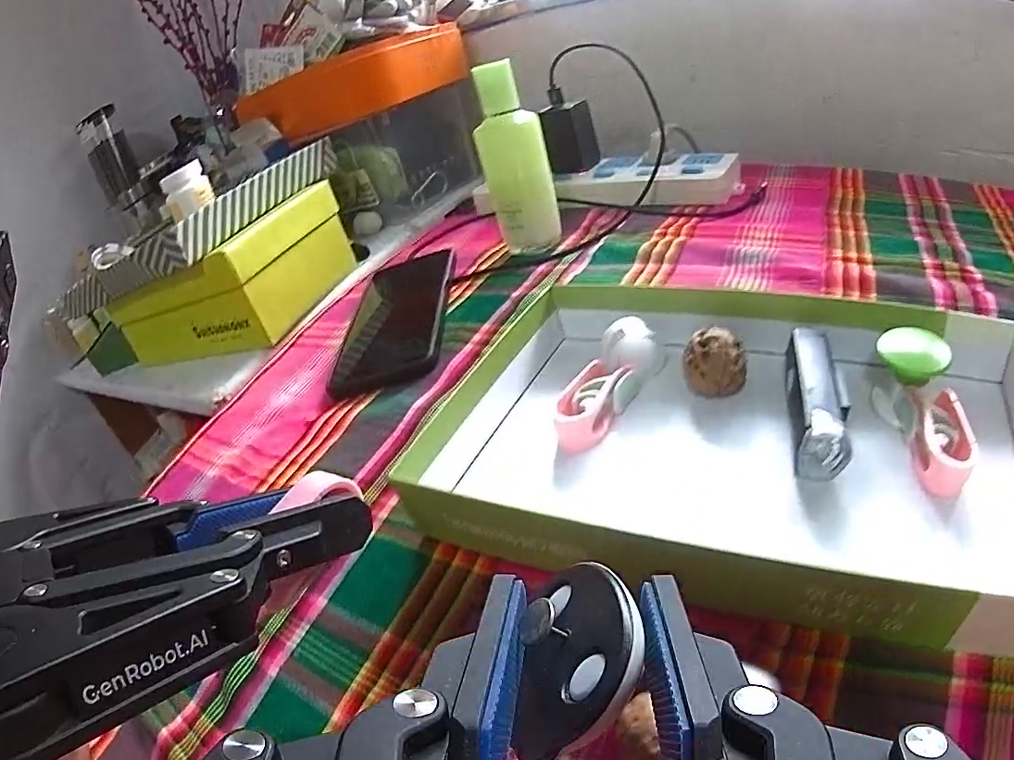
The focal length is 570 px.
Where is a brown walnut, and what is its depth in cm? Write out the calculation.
Pixel: (714, 357)
Opposite edges: (714, 326), (714, 398)
Apparent size = 398 - 326 = 72 px
True size ≈ 3.2 cm
Distance = focal length · true size / apparent size = 570 · 3.2 / 72 = 25.3 cm
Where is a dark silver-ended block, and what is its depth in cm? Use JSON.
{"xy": [817, 404], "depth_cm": 19.8}
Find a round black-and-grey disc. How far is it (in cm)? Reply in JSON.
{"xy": [581, 672], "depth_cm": 10.2}
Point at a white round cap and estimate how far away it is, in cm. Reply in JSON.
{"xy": [632, 343], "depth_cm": 26.0}
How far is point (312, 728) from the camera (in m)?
0.177
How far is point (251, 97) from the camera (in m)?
0.510
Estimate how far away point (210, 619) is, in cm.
10.1
